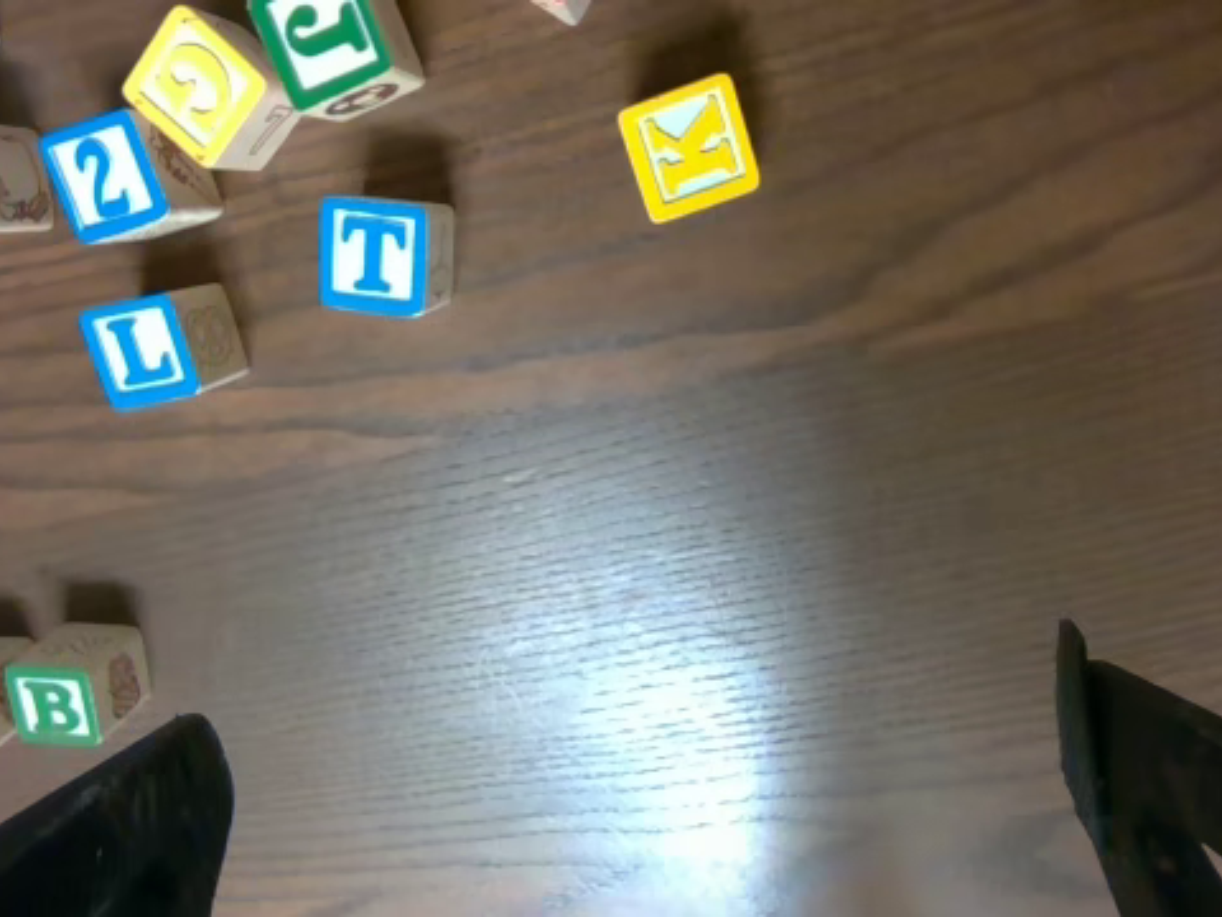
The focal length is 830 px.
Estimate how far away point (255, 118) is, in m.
0.225
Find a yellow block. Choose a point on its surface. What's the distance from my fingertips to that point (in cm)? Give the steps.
Where the fingertips would meet: at (613, 758), depth ~ 9.5 cm
Yellow block: at (197, 87), depth ~ 21.9 cm
Forward = object depth - fingertip depth = 21.9 - 9.5 = 12.4 cm
Right of the fingertips ~ -11.2 cm
Down from the fingertips ~ -13.3 cm
Total distance = sqrt(forward**2 + right**2 + down**2) = sqrt(12.4**2 + (-11.2)**2 + (-13.3)**2) = 21.4 cm
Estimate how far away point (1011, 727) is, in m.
0.291
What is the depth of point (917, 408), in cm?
26.1
